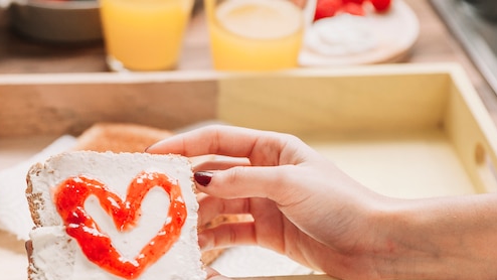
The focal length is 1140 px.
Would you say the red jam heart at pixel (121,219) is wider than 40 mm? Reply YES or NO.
YES
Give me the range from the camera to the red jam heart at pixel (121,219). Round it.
Roughly 67 cm.
